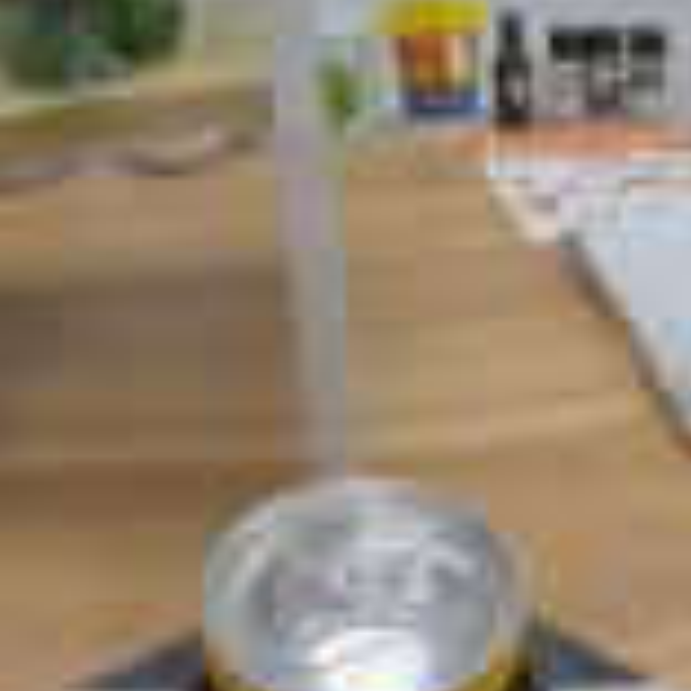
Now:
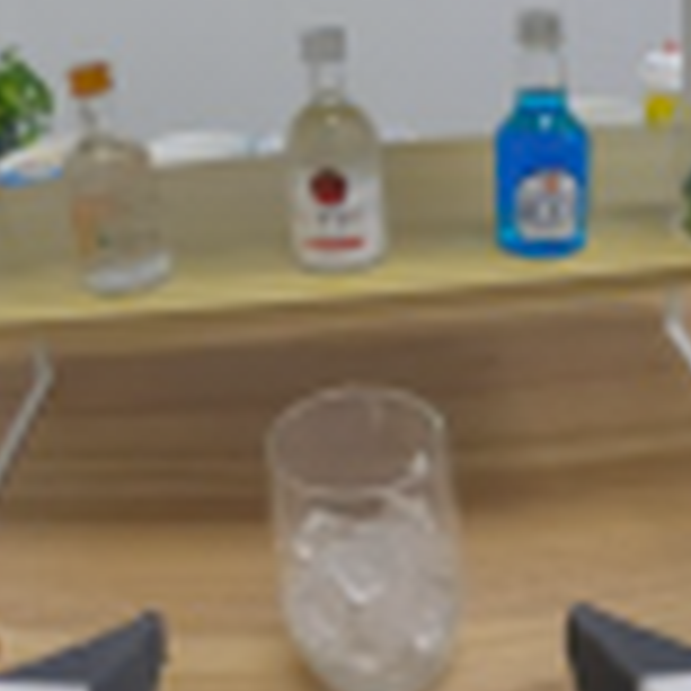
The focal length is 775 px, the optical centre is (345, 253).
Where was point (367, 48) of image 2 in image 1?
hidden
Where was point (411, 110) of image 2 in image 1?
hidden
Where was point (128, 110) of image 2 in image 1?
out of view
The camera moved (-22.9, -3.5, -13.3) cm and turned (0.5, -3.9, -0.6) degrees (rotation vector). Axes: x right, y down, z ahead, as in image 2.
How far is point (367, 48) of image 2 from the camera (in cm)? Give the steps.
Match in image 1: hidden, so can't triangulate
Depth: about 207.1 cm
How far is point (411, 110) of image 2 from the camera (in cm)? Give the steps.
Match in image 1: hidden, so can't triangulate
Depth: about 214.6 cm
